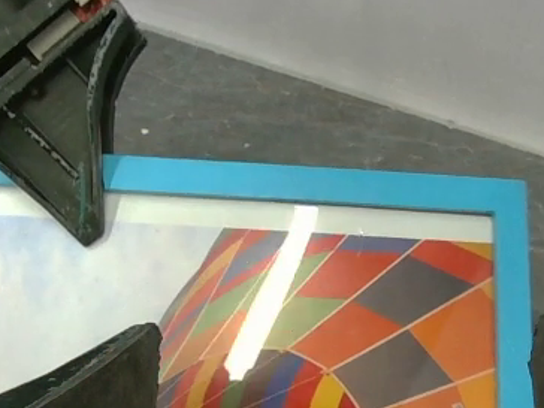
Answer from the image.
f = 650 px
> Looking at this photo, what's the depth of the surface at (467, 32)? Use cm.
63.3 cm
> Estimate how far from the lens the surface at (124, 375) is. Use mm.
125 mm
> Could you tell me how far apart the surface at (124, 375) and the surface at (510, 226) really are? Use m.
0.286 m
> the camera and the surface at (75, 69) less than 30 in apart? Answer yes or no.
yes
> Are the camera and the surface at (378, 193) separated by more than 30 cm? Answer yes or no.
yes
